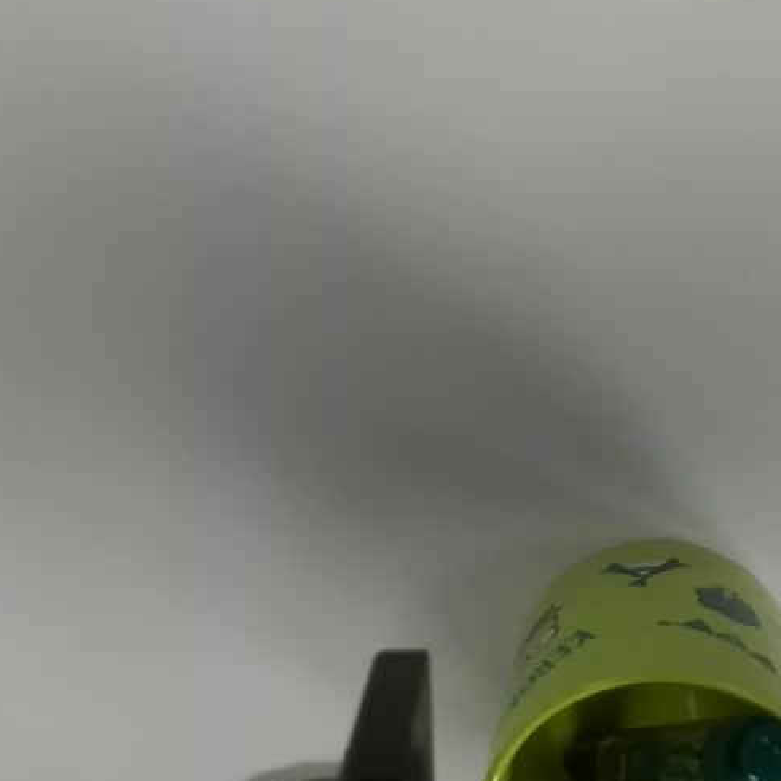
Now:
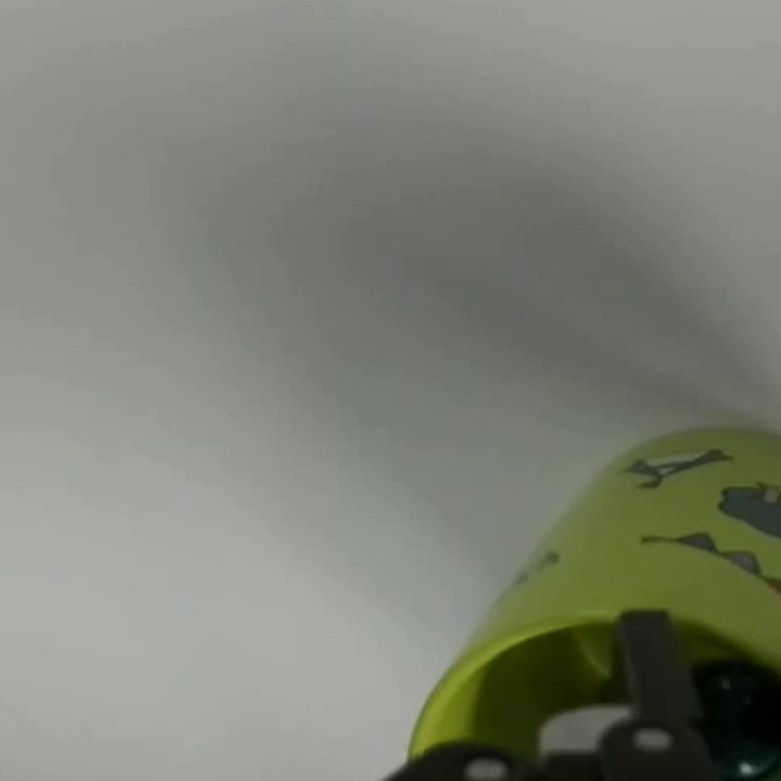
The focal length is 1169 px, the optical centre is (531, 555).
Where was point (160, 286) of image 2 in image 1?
[87, 491]
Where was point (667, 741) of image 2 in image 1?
on the gripper
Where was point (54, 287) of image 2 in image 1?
out of view
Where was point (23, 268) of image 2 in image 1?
out of view
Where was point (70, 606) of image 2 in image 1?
out of view
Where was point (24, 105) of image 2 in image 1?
out of view
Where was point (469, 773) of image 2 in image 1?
on the gripper
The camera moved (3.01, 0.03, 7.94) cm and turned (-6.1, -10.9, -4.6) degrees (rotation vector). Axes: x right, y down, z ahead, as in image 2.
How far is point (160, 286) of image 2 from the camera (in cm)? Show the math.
In image 1: (87, 491)
Lens distortion: small
With the camera's turn undone = (87, 491) rotated by (6.1, 10.9, 4.6) degrees = (334, 346)
Parallax in x = 334 − 160 = 174 px
Pixels from centre = 334 − 531 = -197 px
Depth = (focal length × move right − pixels from centre × move ahead) ÷ parallax = (1169 × 3.01 − (-197) × 7.94) ÷ 174 = (3518.69 − (-1564.18)) ÷ 174 = 5082.87 ÷ 174 = 29.2 cm
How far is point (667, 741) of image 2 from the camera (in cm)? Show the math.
In image 1: it moves with the camera, so can't triangulate
Estimated depth ≈ 12.8 cm
